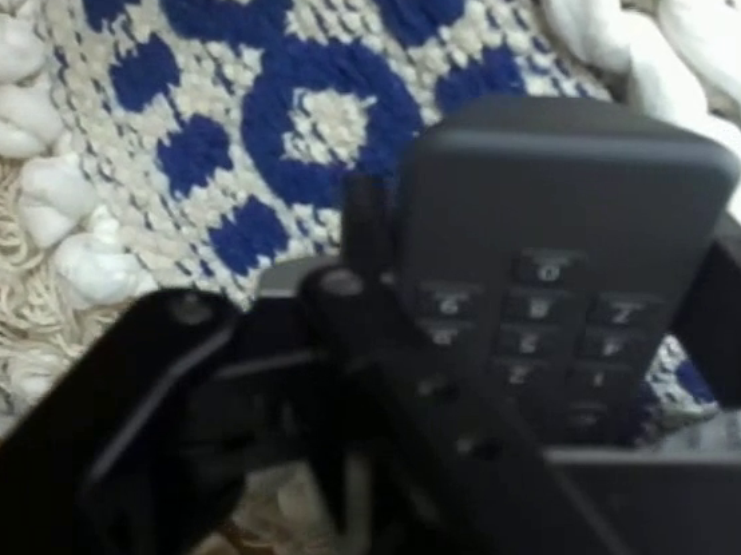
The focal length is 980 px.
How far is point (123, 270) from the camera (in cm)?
22.6
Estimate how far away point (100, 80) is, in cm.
22.6
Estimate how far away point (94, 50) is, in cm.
22.6
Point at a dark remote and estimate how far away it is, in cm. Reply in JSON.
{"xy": [563, 194], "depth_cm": 13.3}
